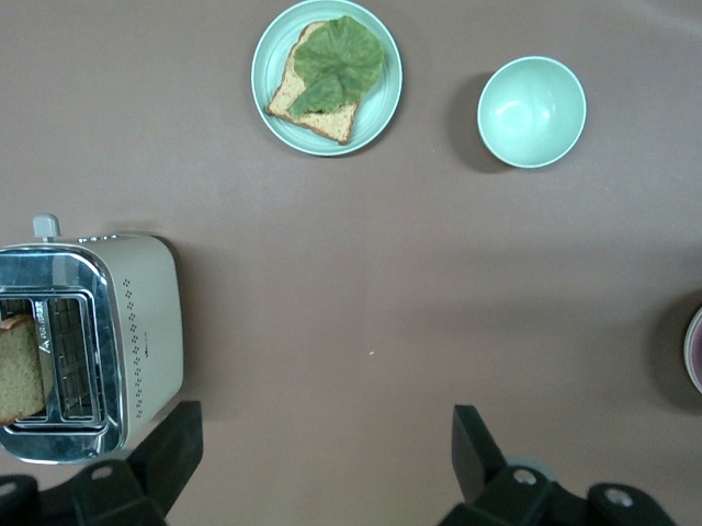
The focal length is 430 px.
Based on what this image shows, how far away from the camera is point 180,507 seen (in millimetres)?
673

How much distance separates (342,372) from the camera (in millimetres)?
634

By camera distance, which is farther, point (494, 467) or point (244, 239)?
point (244, 239)

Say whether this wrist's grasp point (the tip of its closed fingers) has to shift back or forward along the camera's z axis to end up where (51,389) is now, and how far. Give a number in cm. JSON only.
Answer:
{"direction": "forward", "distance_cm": 30.0}

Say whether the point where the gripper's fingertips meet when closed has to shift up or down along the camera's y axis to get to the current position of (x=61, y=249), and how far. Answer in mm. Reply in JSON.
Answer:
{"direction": "up", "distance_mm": 82}

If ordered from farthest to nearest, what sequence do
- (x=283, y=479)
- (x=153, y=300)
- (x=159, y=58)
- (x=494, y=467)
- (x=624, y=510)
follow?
1. (x=283, y=479)
2. (x=159, y=58)
3. (x=153, y=300)
4. (x=494, y=467)
5. (x=624, y=510)

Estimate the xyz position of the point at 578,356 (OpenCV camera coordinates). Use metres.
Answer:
(0.331, 0.131, 0.624)

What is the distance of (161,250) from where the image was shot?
579 mm

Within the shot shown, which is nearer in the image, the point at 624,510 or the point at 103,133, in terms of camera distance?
the point at 624,510

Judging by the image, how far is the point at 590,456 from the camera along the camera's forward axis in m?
0.644

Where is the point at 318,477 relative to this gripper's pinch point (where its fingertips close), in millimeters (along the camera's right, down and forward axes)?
(-45, 264, 495)

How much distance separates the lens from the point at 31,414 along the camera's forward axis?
0.464 metres

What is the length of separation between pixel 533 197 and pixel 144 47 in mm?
577

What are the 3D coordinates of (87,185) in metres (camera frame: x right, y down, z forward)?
(-0.384, -0.118, 0.605)

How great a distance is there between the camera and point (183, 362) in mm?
638

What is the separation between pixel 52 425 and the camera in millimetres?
470

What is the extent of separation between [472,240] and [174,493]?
534 mm

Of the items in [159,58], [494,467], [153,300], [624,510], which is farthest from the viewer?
[159,58]

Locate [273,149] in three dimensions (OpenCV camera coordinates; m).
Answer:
(-0.113, -0.165, 0.593)

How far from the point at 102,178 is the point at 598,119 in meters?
0.699

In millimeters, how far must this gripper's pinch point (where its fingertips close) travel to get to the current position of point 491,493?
76

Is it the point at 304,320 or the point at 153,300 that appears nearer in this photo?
the point at 153,300

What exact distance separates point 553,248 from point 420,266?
0.190m

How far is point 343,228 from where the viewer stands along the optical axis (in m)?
0.605

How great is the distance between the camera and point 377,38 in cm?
54.9

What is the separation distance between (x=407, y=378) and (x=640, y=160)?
0.449 metres

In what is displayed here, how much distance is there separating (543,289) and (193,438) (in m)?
0.570
